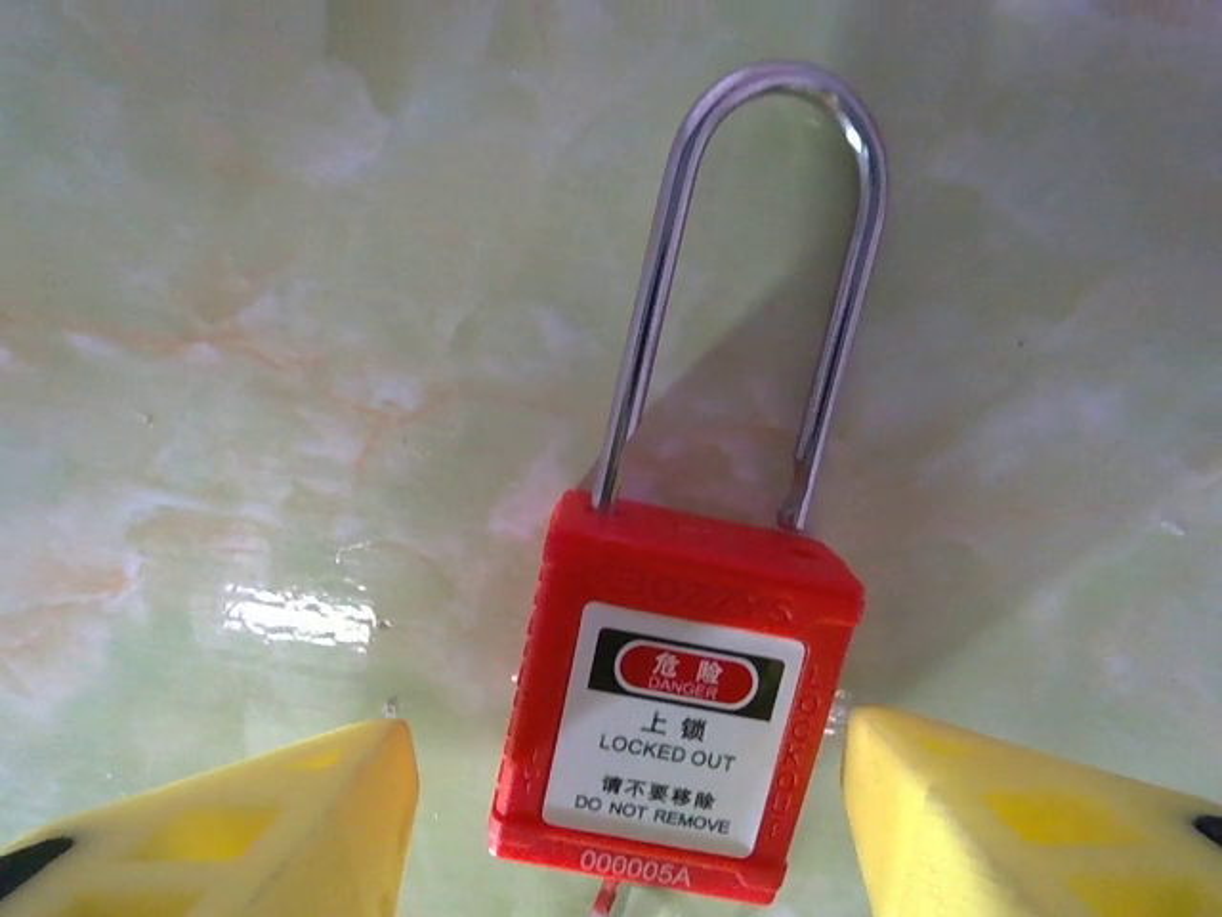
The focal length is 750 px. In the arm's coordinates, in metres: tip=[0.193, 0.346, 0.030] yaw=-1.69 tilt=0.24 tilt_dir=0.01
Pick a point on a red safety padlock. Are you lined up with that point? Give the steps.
Red safety padlock: pixel (673, 726)
Going straight down, the gripper lands at: (630, 751)
Gap right in the image ≈ 0.006 m
Gap up in the image ≈ 0.004 m
Image right, in the arm's axes = (cos(yaw), sin(yaw)) = (cos(-1.69), sin(-1.69)) = (-0.119, -0.993)
Image up, in the arm's axes = (-sin(yaw), cos(yaw)) = (0.993, -0.119)
Move = gap right × image right + gap up × image up = 0.006 × (-0.119, -0.993) + 0.004 × (0.993, -0.119) = (0.003, -0.006) m
Goal = tip + move = (0.193, 0.346) + (0.003, -0.006) = (0.196, 0.340) m
Distance to move = √(0.003² + (-0.006)²) = 0.007 m
Lined up (within 0.02 m)? 0.007 < 0.02, so yes
